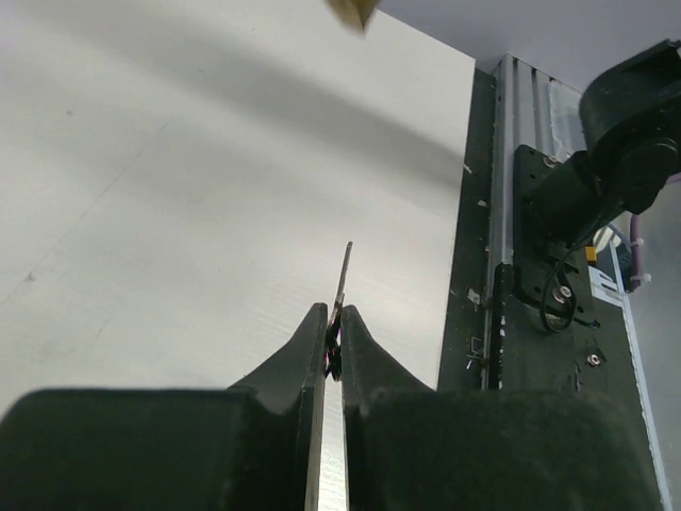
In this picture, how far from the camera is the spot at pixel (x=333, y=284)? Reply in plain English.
From the lens, the spot at pixel (x=333, y=284) is about 10.8 inches away.
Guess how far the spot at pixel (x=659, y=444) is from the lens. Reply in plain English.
The camera is separated from the spot at pixel (x=659, y=444) by 11.4 inches.
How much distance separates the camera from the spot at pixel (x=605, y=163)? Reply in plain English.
The z-distance from the camera to the spot at pixel (x=605, y=163) is 11.4 inches.
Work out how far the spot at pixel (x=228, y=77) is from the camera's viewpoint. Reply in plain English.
The spot at pixel (x=228, y=77) sits 13.9 inches from the camera.
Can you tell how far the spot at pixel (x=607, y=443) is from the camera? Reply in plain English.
The distance between the lens and the spot at pixel (x=607, y=443) is 1.2 inches.
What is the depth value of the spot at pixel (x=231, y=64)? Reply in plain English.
The spot at pixel (x=231, y=64) sits 14.3 inches from the camera.
